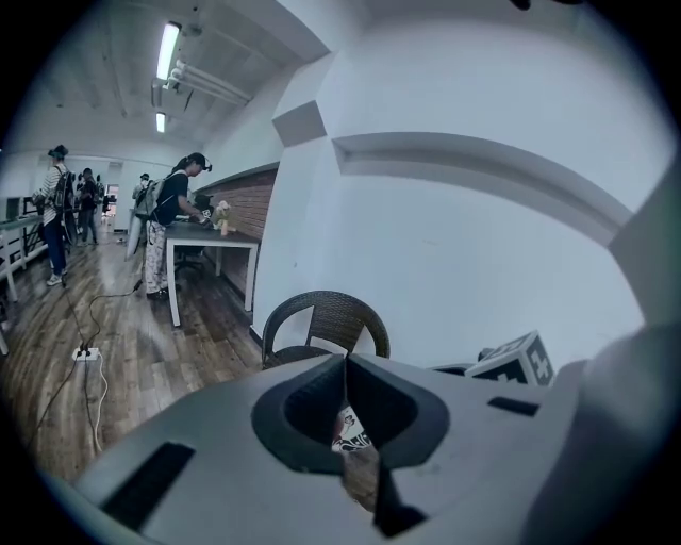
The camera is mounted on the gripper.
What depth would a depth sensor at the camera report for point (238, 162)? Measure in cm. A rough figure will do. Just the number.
153

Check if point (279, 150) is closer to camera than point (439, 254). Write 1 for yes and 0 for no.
0

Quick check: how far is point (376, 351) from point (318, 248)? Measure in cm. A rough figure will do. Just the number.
65

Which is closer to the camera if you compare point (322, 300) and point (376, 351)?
point (376, 351)

